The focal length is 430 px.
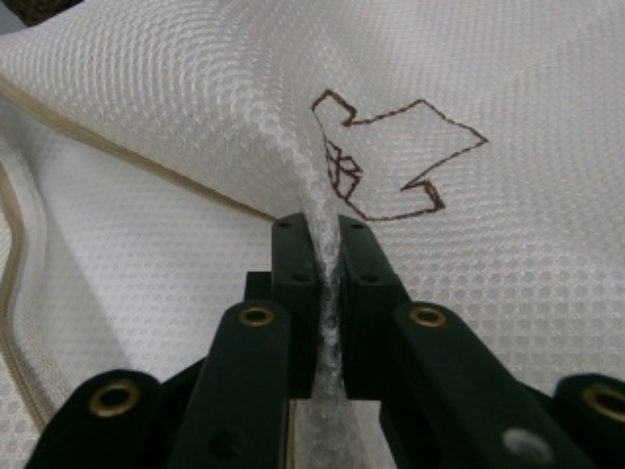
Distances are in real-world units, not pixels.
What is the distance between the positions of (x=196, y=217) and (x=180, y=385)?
0.352ft

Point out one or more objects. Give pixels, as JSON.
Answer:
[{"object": "zipper", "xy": [14, 243]}]

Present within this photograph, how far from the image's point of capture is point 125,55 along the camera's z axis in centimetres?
14.0

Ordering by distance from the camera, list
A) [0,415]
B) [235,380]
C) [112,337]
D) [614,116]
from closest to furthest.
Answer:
[235,380] < [0,415] < [112,337] < [614,116]

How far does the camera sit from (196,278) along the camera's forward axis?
15.4 cm

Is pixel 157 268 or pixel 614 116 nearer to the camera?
pixel 157 268

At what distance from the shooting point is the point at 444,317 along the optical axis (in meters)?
0.073

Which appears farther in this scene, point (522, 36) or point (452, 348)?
point (522, 36)

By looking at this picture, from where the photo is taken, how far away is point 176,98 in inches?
5.11

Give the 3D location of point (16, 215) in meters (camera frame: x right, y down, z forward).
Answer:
(-0.125, -0.008, 0.169)

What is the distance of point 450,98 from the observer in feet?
0.728

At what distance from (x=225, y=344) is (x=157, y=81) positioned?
10.3 centimetres

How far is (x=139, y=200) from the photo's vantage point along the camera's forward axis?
16.8 centimetres

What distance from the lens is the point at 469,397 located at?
56 millimetres

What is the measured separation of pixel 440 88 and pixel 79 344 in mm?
204

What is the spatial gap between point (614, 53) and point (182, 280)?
23.9 centimetres

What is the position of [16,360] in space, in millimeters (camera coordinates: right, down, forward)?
(-99, 42, 135)

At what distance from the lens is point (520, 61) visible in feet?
0.757
